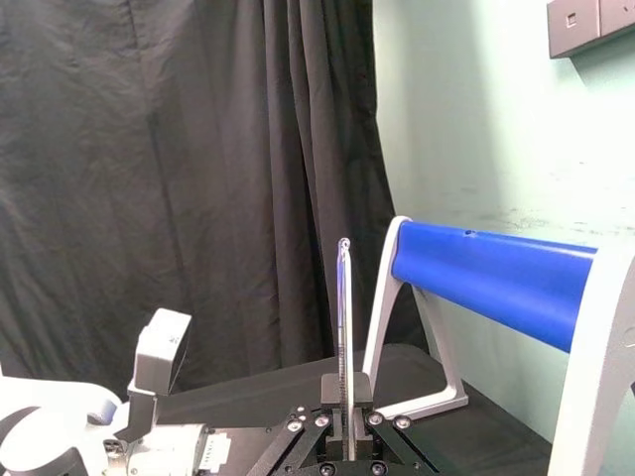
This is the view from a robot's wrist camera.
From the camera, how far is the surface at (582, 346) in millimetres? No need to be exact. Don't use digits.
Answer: Two hundred thirty millimetres.
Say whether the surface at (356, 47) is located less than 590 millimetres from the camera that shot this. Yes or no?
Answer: No.
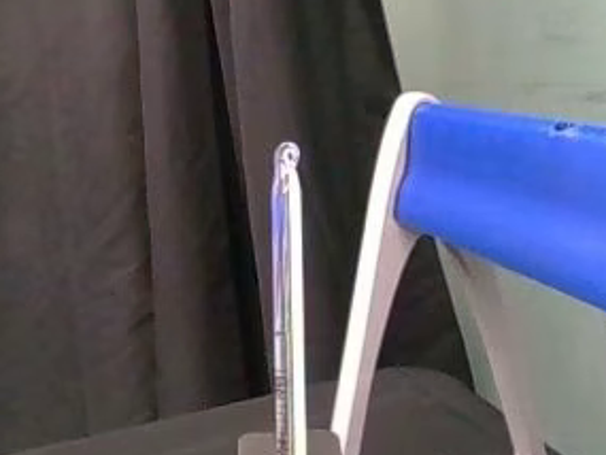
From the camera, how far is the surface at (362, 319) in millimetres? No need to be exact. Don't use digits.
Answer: Five hundred three millimetres.
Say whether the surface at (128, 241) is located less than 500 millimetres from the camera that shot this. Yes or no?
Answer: No.
